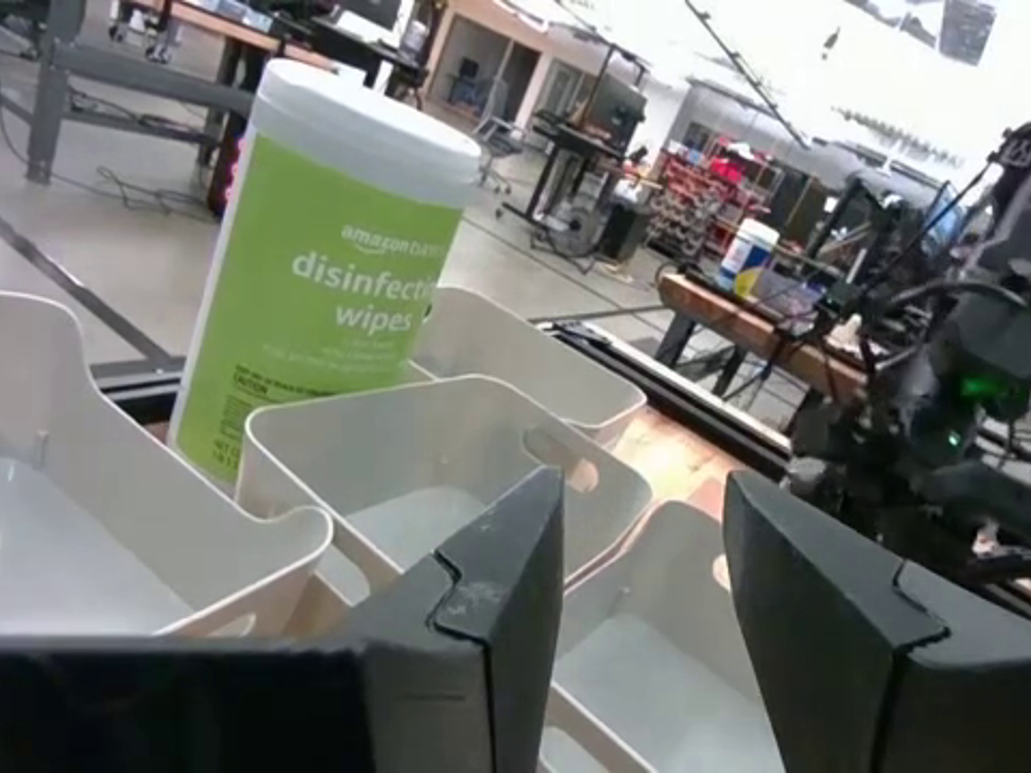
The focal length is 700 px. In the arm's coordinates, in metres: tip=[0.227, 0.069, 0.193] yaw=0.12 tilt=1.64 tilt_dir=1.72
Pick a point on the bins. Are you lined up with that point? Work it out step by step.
Bins: pixel (634, 591)
Going straight down, the gripper lands: below the image
Offset right in the image ≈ 0.092 m
Offset up in the image ≈ 0.265 m
Image right, in the arm's axes = (cos(yaw), sin(yaw)) = (cos(0.12), sin(0.12)) = (0.993, 0.120)
Image up, in the arm's axes = (-sin(yaw), cos(yaw)) = (-0.120, 0.993)
Move = offset right * image right + offset up * image up = 0.092 * (0.993, 0.120) + 0.265 * (-0.120, 0.993) = (0.060, 0.274) m
Target = tip + move = (0.227, 0.069) + (0.060, 0.274) = (0.287, 0.343) m
Length of the move = sqrt(0.060^2 + 0.274^2) = 0.280 m
Lined up (within 0.02 m)? 0.280 >= 0.02, so no
